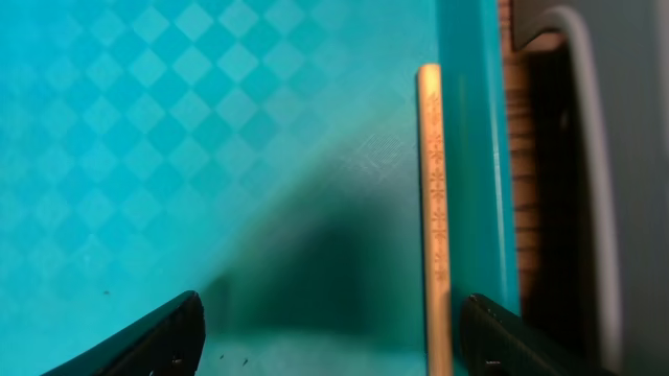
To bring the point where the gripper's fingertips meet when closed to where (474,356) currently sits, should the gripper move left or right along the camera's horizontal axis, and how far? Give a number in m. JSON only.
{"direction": "right", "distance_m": 0.037}

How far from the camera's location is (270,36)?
0.126m

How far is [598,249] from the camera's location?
80mm

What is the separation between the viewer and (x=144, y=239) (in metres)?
0.122

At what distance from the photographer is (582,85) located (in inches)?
3.36

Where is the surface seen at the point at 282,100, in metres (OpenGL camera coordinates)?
(-0.018, 0.031, -0.123)

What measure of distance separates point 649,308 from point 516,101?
7.2cm

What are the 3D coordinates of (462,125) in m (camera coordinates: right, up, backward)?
(0.043, 0.020, -0.110)

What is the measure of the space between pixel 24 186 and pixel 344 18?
137 mm

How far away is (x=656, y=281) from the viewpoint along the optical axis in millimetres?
67

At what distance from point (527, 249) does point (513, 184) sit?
0.072 feet

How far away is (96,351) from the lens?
0.061 meters

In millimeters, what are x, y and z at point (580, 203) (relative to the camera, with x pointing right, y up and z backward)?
(82, -5, -111)

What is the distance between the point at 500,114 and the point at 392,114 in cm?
3.4

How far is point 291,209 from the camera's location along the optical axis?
119 mm

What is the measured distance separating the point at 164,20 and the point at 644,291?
167mm

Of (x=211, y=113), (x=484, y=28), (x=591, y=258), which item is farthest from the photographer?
(x=211, y=113)

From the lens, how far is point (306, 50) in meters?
0.124

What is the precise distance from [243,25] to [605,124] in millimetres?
119

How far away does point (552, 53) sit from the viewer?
0.117m

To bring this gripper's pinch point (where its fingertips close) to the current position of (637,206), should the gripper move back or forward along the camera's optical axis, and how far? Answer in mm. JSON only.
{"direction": "back", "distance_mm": 23}

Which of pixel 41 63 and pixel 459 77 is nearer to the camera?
pixel 459 77

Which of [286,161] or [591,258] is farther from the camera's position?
[286,161]

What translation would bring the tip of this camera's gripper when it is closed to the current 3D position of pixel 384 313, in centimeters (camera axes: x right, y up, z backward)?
(1.8, -0.7, -1.7)

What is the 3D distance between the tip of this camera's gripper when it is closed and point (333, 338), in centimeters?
2.4

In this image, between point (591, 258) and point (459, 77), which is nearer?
point (591, 258)

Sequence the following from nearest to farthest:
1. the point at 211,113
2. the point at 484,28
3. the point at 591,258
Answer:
1. the point at 591,258
2. the point at 484,28
3. the point at 211,113
